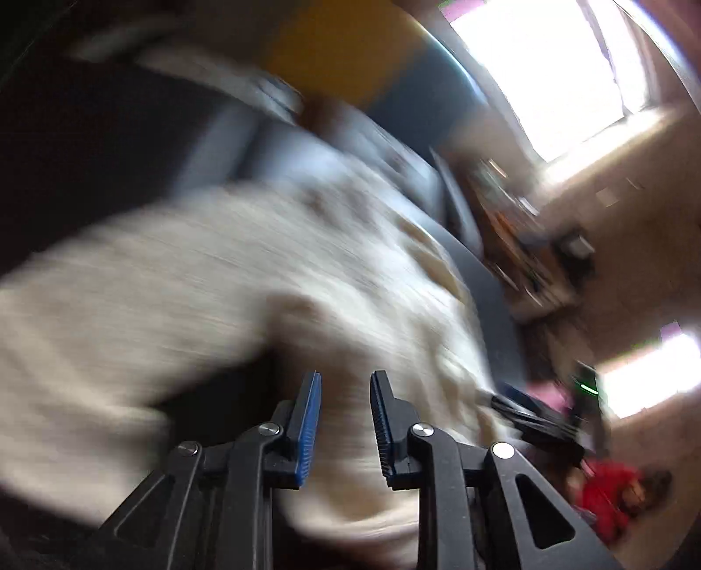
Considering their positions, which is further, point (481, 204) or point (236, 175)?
point (481, 204)

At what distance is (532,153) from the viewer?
129.6cm

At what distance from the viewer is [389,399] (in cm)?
9.9

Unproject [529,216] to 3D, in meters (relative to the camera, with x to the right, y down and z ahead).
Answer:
(1.228, -0.573, 1.437)

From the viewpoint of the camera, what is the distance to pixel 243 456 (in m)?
0.064

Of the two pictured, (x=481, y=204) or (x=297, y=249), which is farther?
(x=481, y=204)

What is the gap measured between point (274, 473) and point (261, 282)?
0.215 meters

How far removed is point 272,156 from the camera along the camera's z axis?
356 millimetres

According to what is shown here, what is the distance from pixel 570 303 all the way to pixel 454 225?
2585mm

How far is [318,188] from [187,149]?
203 mm

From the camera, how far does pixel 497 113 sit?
3.482 ft

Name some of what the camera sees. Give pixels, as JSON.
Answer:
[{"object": "bright window", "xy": [548, 69]}]

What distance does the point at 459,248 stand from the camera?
75.1 cm

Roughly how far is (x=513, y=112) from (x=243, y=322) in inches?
68.90

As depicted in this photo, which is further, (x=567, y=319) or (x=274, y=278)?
(x=567, y=319)

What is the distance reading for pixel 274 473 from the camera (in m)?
0.066

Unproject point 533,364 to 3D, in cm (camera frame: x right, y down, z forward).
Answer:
(205.0, 67.4, 237.4)

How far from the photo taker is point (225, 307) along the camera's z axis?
0.229 meters
